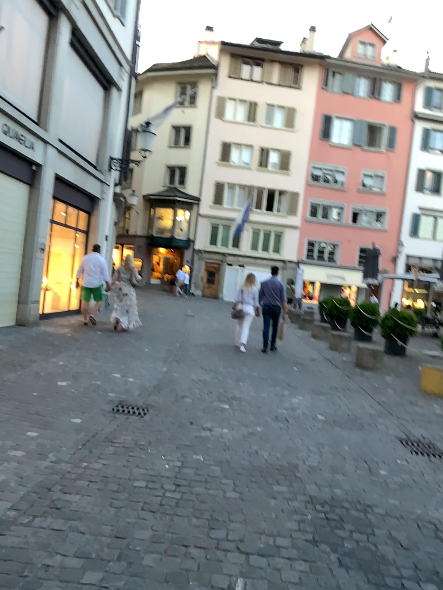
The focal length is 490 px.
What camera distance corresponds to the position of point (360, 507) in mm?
3199

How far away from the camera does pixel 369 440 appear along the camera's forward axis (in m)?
4.86

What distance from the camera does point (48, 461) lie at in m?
3.39

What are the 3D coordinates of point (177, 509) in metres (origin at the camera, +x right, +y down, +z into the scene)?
(-0.25, 1.29, 2.85)

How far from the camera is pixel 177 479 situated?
10.8 ft

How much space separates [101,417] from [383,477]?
249 cm

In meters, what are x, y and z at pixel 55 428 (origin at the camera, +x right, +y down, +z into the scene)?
(-1.37, 1.16, 4.06)

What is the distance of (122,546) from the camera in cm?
243

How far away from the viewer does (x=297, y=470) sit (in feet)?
12.2

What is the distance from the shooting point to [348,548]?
2.64 m

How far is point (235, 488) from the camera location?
3229 mm

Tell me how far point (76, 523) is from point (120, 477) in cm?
64

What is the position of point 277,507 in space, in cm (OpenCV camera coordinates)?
(35, 135, 303)

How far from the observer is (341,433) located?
4.92 m
